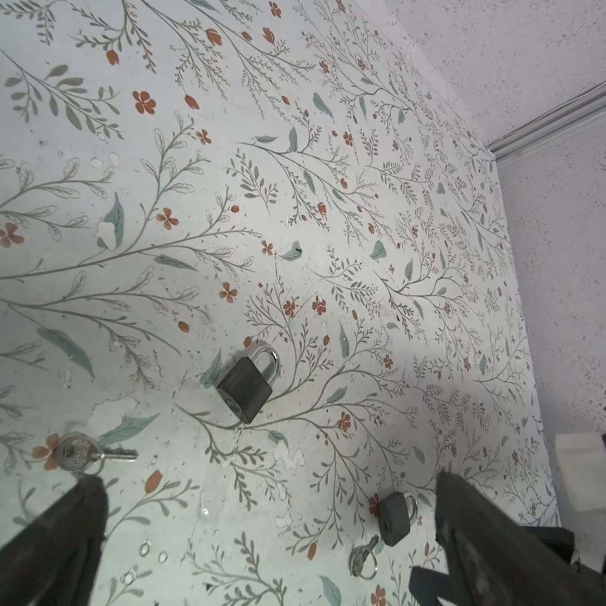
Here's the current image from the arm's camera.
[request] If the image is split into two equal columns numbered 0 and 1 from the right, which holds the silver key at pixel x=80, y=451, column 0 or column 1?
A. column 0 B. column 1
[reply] B
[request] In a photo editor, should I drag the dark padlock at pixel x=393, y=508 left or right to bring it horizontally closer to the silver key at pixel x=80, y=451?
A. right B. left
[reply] B
